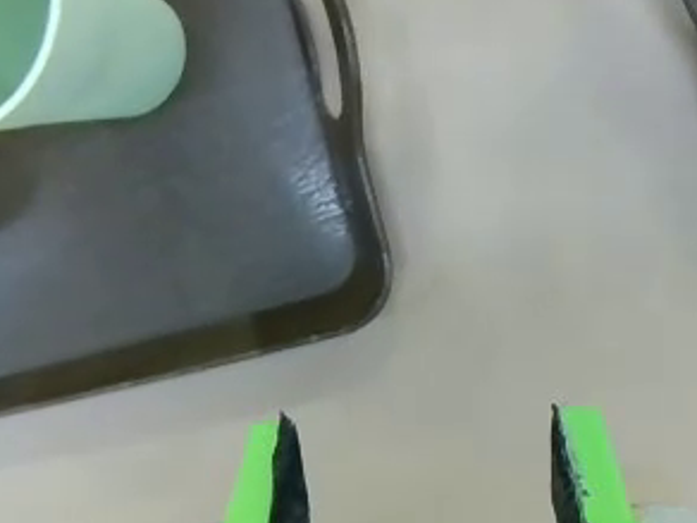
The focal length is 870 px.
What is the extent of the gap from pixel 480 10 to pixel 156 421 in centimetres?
28.1

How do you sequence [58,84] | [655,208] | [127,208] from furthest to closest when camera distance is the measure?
[127,208] > [655,208] > [58,84]

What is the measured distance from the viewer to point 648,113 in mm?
404

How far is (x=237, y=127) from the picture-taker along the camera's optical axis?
1.438 feet

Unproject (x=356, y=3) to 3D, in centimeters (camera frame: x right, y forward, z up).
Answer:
(0.2, 42.3, 12.9)

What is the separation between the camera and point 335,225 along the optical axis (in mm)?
436

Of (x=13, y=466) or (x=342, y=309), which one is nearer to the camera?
(x=342, y=309)

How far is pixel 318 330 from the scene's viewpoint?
421mm

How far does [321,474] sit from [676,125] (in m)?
0.261

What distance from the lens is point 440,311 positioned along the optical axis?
0.437 meters

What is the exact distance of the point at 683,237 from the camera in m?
0.409

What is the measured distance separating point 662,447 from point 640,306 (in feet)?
0.254

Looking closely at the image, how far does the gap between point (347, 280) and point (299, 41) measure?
0.122 m

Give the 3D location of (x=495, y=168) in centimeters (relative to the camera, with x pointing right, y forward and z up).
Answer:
(7.2, 42.2, 4.6)

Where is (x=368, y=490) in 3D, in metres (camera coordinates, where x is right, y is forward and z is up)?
(0.009, 0.457, -0.123)

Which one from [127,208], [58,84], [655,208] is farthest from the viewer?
[127,208]

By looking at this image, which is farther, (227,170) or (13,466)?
(13,466)

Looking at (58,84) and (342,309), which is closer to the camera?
(58,84)

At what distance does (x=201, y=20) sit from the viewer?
434 millimetres

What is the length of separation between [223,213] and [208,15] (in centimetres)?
10.2

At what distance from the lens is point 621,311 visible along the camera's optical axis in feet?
1.378

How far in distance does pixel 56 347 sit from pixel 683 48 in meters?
0.374

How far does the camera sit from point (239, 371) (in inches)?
18.13
